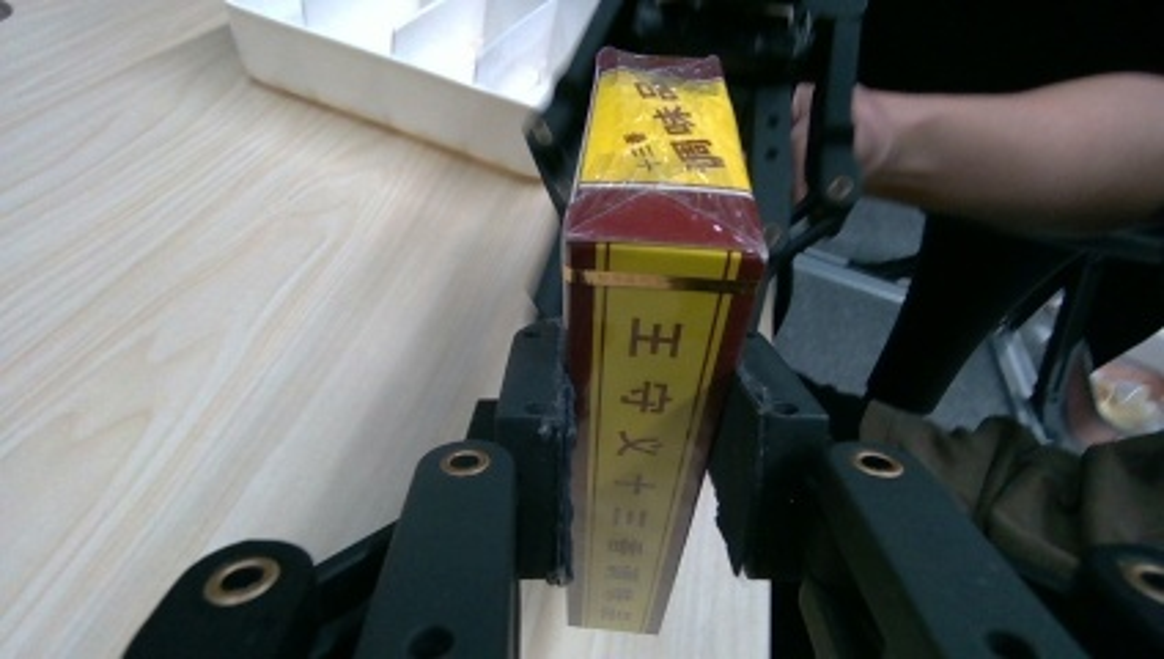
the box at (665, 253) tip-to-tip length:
114 mm
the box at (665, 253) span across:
23 mm
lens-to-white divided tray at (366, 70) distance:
331 mm
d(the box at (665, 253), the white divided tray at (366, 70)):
320 mm
